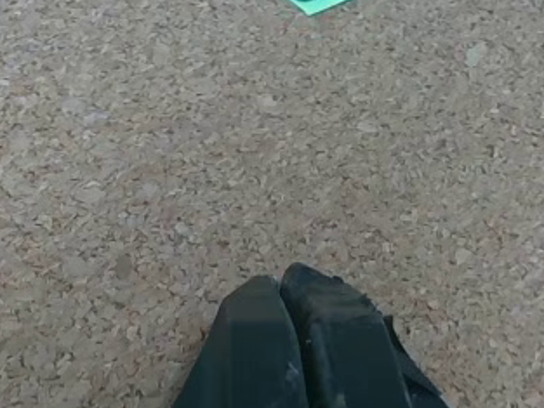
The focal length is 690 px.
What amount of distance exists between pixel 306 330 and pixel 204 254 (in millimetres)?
32

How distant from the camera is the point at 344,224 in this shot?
0.115 m

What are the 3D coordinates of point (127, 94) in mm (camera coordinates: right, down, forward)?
(-26, -20, 125)

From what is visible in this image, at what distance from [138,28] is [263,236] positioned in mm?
53

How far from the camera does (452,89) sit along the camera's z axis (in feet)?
0.449

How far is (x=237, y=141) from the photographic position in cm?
12.2

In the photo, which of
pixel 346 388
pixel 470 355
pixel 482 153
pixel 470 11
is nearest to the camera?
pixel 346 388

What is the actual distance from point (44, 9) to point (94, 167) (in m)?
0.041

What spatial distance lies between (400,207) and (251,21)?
0.167ft

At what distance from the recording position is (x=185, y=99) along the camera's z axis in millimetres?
126

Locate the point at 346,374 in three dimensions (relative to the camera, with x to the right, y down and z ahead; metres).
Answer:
(0.008, 0.017, 0.069)

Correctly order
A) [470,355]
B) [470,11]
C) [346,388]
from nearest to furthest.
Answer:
[346,388]
[470,355]
[470,11]

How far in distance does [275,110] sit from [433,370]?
55mm

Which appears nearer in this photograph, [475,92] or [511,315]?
[511,315]

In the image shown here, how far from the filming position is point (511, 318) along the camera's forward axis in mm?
109

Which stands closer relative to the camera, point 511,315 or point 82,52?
point 511,315

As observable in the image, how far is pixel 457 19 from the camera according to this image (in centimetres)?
14.9

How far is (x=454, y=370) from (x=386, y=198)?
0.104 ft

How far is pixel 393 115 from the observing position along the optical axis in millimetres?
131

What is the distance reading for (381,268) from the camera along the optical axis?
0.111 metres

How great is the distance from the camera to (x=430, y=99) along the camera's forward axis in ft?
0.442

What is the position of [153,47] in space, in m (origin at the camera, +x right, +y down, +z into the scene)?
(-0.023, -0.030, 0.133)
